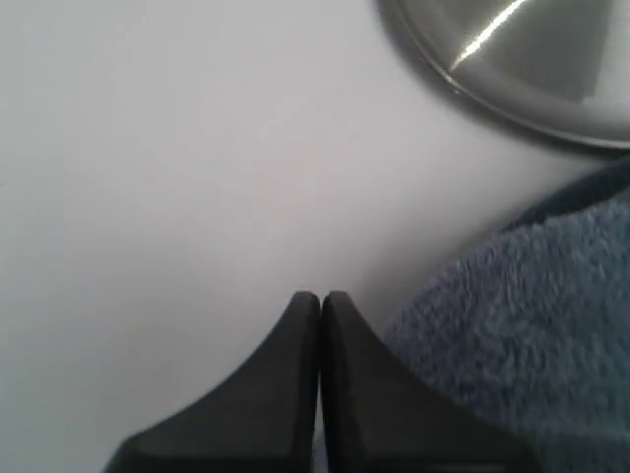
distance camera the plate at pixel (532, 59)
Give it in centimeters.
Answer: 24.9
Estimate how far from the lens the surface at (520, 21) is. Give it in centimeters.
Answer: 25.4
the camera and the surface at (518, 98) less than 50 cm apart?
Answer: yes
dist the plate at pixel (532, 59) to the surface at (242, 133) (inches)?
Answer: 6.2
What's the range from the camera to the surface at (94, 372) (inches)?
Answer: 10.7
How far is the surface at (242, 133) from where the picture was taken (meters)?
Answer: 0.278
